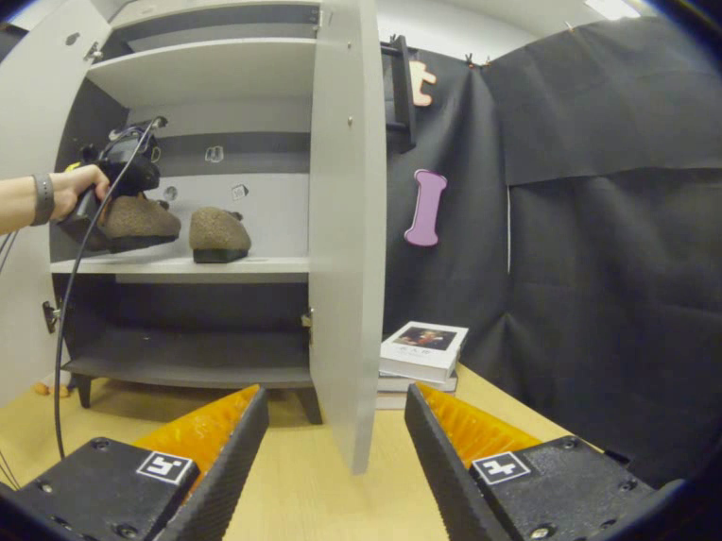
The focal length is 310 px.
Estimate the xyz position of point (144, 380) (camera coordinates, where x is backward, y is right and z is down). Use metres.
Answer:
(-0.357, -0.338, 0.201)

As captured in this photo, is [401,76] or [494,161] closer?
[401,76]

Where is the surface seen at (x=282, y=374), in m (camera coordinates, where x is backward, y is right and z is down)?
(-0.446, -0.124, 0.189)

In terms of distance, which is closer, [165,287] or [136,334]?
[136,334]

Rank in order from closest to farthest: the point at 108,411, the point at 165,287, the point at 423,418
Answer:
the point at 423,418, the point at 108,411, the point at 165,287

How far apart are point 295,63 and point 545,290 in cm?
102.0

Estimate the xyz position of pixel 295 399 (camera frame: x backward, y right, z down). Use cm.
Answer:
(-55.3, -12.9, 29.9)

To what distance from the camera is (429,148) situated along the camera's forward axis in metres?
0.967

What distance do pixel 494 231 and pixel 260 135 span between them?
2.773ft

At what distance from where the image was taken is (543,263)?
2.934 feet

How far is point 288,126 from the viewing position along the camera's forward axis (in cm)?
62.8

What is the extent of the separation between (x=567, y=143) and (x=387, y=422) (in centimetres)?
103.0

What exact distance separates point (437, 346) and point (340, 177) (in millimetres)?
503

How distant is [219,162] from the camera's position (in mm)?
606

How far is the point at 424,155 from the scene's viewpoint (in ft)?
3.173

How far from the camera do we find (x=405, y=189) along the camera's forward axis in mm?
972

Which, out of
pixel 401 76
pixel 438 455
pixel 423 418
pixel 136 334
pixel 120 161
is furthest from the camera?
pixel 136 334

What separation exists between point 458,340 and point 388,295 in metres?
0.392

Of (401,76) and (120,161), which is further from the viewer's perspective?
(120,161)

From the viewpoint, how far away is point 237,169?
24.40 inches

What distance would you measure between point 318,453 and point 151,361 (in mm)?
335

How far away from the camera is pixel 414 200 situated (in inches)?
38.59

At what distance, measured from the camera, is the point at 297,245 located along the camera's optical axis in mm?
683
